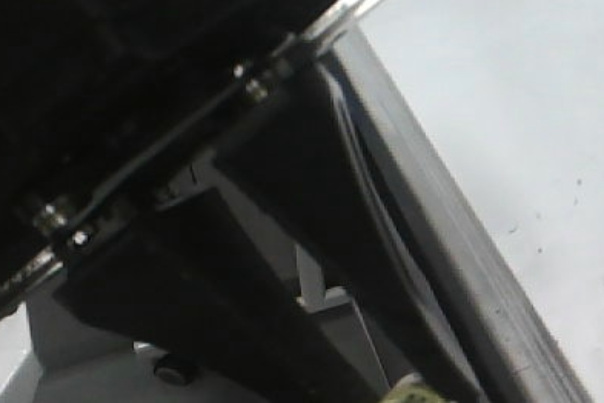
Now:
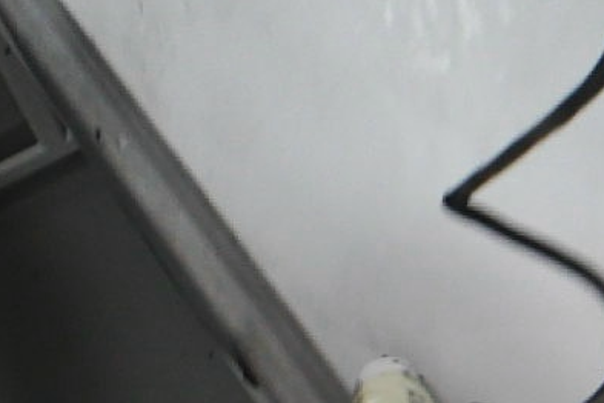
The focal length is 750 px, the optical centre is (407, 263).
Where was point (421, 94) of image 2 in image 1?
out of view
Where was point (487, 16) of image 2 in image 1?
out of view
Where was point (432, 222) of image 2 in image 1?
out of view
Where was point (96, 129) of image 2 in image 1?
out of view
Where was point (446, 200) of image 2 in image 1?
out of view
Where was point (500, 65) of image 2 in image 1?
out of view
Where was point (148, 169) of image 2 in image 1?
out of view
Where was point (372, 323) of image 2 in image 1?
out of view
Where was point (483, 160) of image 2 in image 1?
out of view
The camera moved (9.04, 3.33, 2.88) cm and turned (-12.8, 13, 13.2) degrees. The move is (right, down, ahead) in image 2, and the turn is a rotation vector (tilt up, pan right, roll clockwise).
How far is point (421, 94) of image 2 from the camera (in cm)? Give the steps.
Match in image 1: out of view, so can't triangulate
Estimated depth: about 18.7 cm
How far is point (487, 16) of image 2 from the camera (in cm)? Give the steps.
Match in image 1: out of view, so can't triangulate
Estimated depth: about 17.7 cm
